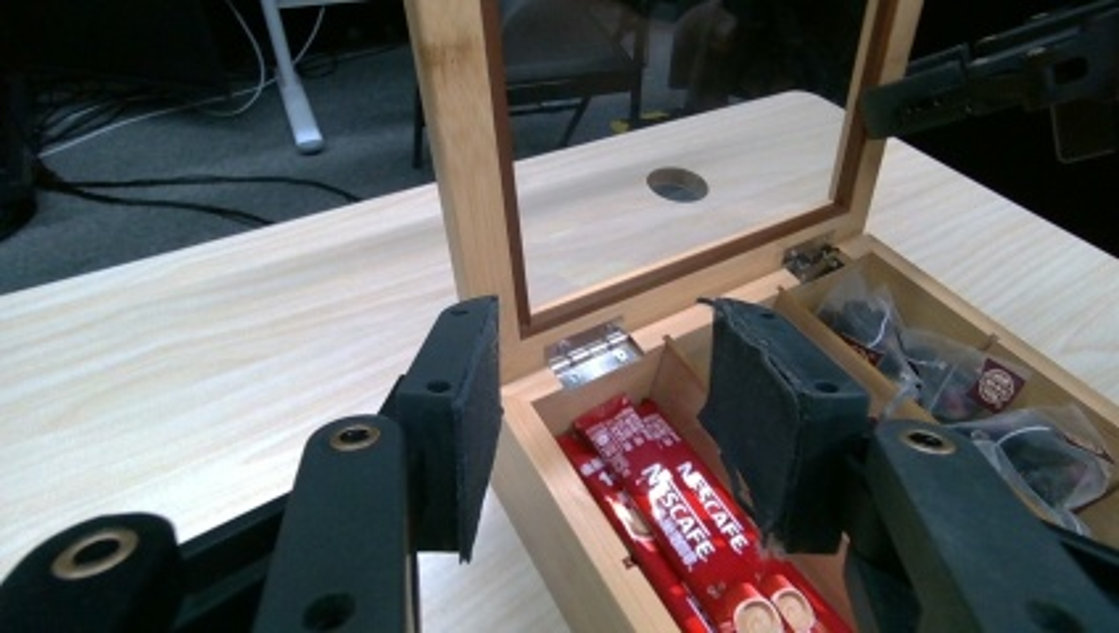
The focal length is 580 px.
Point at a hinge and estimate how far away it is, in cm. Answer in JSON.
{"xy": [600, 349], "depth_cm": 23.8}
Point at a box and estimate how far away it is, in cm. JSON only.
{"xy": [742, 146], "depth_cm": 25.9}
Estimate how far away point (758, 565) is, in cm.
20.2
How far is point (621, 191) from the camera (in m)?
0.23
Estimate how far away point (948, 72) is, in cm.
23.0
